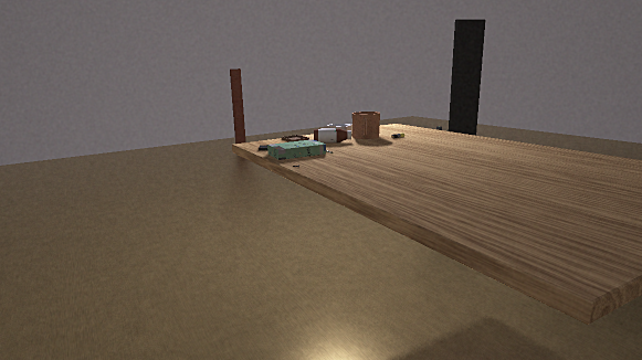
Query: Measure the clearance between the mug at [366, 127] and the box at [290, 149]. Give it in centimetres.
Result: 21
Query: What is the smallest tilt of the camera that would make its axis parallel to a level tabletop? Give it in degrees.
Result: 16
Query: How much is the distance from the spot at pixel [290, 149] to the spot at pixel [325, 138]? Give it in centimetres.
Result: 23
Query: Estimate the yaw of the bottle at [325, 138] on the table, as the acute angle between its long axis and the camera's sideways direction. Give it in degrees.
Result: 0
